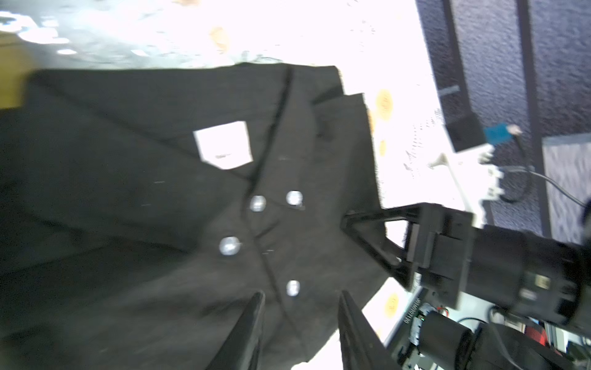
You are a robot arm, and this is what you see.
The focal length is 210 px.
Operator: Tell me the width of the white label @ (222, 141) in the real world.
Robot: 0.035m
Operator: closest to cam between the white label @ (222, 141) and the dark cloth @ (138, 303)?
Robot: the dark cloth
